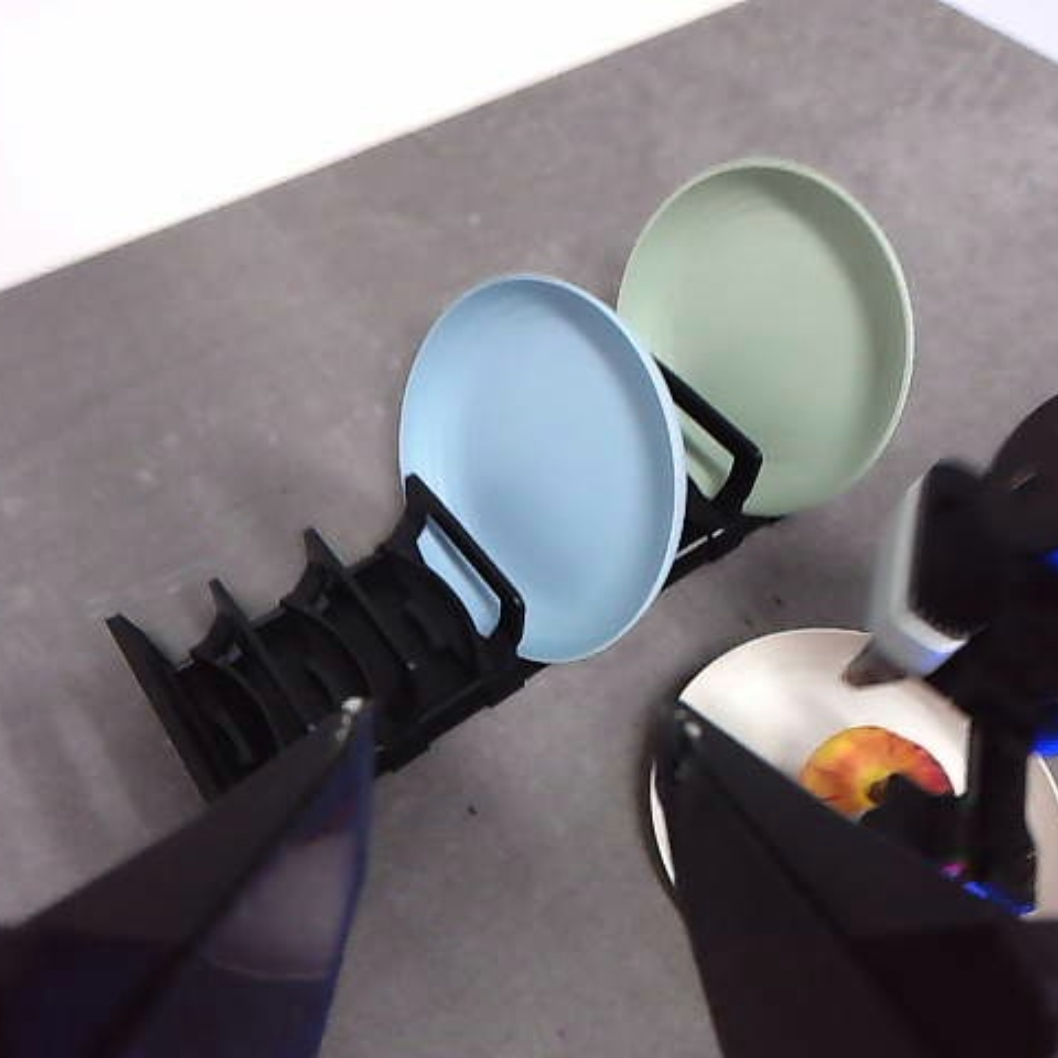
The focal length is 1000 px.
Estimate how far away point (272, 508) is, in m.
0.637
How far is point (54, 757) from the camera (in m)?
0.536
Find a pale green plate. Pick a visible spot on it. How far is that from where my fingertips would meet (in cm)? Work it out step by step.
Where the fingertips would meet: at (514, 732), depth: about 13.3 cm
Pale green plate: at (768, 336), depth: about 58.8 cm
Ahead = object depth - fingertip depth = 58.8 - 13.3 = 45.5 cm
Right of the fingertips: about 14.8 cm
Down from the fingertips: about -14.1 cm
Distance = sqrt(ahead^2 + right^2 + down^2) = sqrt(45.5^2 + 14.8^2 + (-14.1)^2) = 49.9 cm
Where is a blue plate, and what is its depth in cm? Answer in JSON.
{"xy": [543, 468], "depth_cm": 54.2}
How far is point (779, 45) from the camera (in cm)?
97.4
